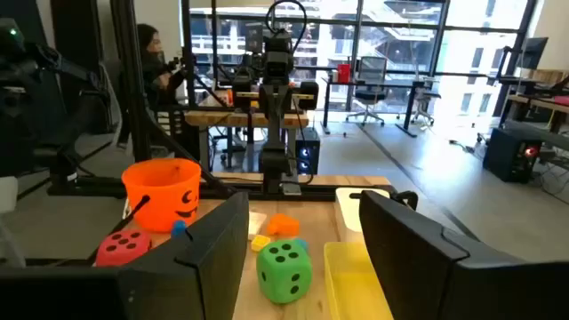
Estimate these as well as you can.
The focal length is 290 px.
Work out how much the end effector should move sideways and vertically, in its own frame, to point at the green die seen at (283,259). Go 10 mm left and 285 mm down.
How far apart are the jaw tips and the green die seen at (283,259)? Distance is 424 mm.
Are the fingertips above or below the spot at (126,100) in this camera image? The fingertips appear below the spot at (126,100) in the camera image.
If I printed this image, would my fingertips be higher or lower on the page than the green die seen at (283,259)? In the image, the fingertips appear higher than the green die seen at (283,259).
